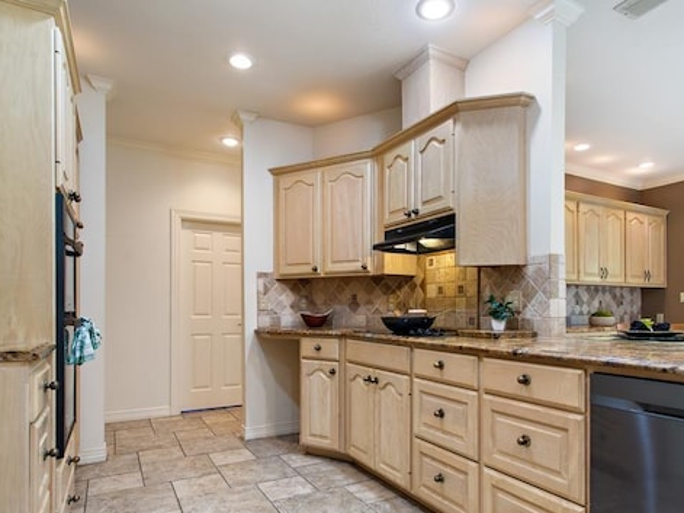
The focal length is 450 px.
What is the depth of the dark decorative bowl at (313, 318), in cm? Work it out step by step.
Endpoints: (300, 315), (332, 314)
True span ~ 26.0 cm
Apparent span = sqrt((332 - 300)**2 + (315 - 314)**2) = 32 px
Depth = focal length * true span / apparent span = 450 * 26.0 / 32 = 365.6 cm
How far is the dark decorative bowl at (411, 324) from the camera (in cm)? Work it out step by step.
Endpoints: (381, 320), (435, 319)
True span ~ 32.5 cm
Apparent span = sqrt((435 - 381)**2 + (320 - 319)**2) = 54 px
Depth = focal length * true span / apparent span = 450 * 32.5 / 54 = 270.8 cm
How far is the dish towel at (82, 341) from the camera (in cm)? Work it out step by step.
Endpoints: (90, 318), (77, 366)
True span ~ 23.2 cm
Apparent span = sqrt((90 - 77)**2 + (366 - 318)**2) = 50 px
Depth = focal length * true span / apparent span = 450 * 23.2 / 50 = 208.8 cm
